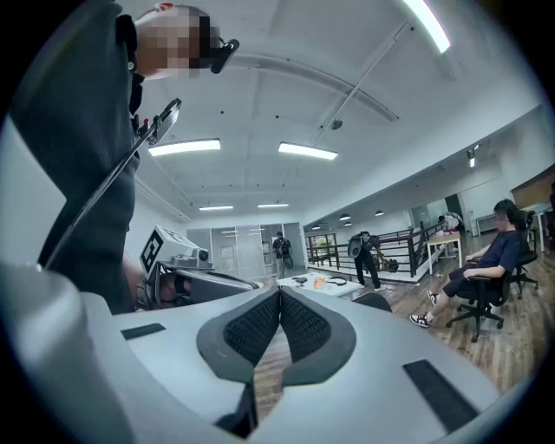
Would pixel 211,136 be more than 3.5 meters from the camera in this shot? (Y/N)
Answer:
N
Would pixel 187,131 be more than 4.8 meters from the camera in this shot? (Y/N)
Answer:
N
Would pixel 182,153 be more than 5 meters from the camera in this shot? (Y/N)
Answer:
N
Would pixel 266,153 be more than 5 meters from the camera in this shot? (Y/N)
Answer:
N
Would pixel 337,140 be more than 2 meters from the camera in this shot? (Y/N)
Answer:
Y
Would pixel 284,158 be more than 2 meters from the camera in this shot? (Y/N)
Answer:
Y
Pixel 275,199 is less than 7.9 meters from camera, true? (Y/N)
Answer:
Y
